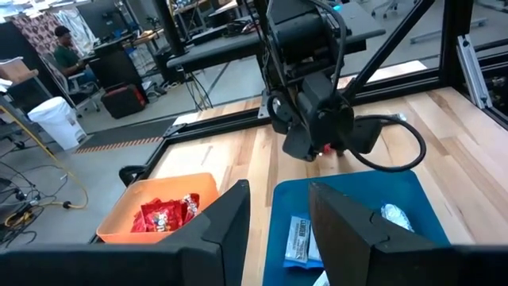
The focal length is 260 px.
left or right to line up w/ the orange tray near 168,189?
=> left
What's the z-distance of the blue tray near 376,187 from the camera in mm?
=> 355
Align with the blue tray near 376,187: left or right?
=> right
Along the gripper's pointing direction, how far is the fingertip plane from the orange tray near 168,189 in mm?
=> 341
